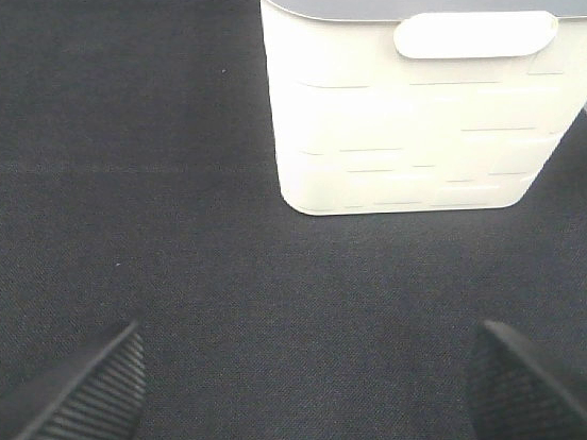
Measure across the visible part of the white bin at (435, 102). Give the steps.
Physical size: about 20.2 cm
Edge pixels: (270, 100), (586, 100)
Size in pixels = 586 - 270 = 316 px
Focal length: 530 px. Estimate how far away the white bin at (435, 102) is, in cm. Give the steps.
Depth = focal length * physical size / size in pixels = 530 * 20.2 / 316 = 33.9 cm
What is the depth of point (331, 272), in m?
0.40
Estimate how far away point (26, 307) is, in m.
0.37
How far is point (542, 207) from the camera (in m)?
0.45
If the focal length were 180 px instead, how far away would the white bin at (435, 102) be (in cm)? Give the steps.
Depth = focal length * physical size / size in pixels = 180 * 20.2 / 316 = 11.5 cm
